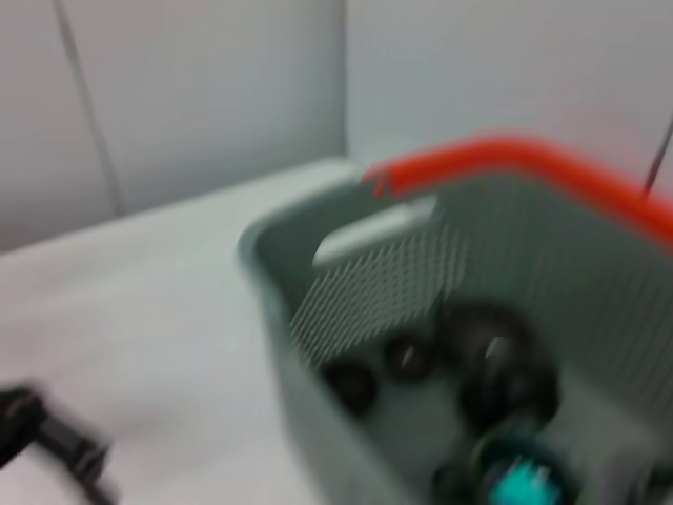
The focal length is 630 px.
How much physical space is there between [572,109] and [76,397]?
1.505ft

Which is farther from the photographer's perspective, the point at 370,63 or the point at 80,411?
the point at 370,63

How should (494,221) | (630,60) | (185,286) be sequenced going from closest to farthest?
(630,60)
(494,221)
(185,286)

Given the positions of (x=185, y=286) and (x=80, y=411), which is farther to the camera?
(x=185, y=286)

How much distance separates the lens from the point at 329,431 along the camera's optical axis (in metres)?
0.334

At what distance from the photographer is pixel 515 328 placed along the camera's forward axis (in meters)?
0.502

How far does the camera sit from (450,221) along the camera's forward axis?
1.697 feet

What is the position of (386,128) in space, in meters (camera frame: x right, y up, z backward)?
(0.050, 0.146, -0.729)

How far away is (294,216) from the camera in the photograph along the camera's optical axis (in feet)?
1.366

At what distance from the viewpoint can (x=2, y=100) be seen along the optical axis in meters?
0.620

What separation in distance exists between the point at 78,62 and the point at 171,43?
0.093m

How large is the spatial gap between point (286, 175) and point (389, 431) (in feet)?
1.246

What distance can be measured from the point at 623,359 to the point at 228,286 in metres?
0.355

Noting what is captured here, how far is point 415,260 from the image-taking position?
522mm

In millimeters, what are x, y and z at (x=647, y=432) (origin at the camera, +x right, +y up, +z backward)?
(234, -136, -495)

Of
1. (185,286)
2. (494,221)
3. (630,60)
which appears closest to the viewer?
(630,60)

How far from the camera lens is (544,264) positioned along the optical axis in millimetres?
528

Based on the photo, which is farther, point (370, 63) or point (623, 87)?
point (370, 63)

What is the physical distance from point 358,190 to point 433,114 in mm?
238

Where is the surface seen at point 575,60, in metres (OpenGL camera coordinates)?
(0.174, 0.147, -0.481)

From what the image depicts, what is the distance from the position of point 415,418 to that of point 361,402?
1.76 inches

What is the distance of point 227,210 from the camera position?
716mm

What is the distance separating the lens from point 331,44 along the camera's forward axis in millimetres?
740
